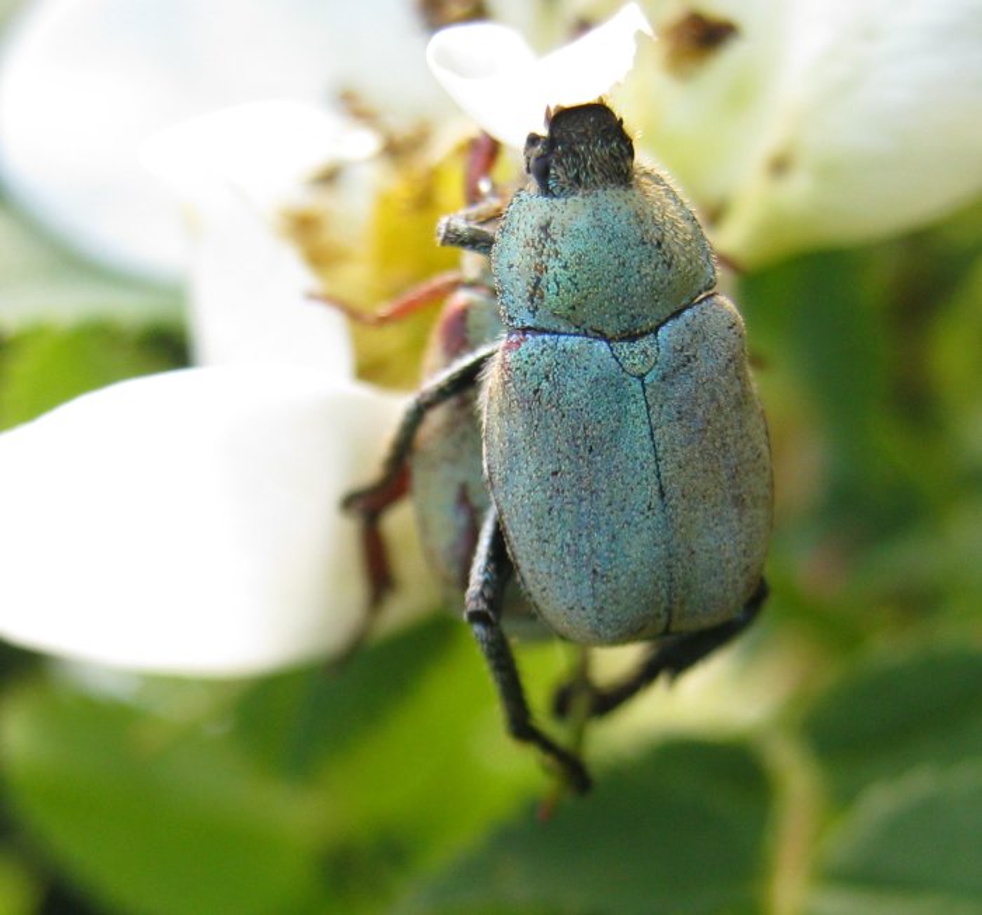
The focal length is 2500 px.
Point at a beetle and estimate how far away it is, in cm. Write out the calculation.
Location: (603, 421)
Opposite edges: (587, 107), (587, 786)
Size in the image = 786 - 107 = 679 px
Real size ≈ 1.2 cm
Depth = focal length × real size / size in the image = 2500 × 1.2 / 679 = 4.4 cm
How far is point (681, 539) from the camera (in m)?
0.04
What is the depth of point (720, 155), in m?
0.05
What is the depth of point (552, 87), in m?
0.04
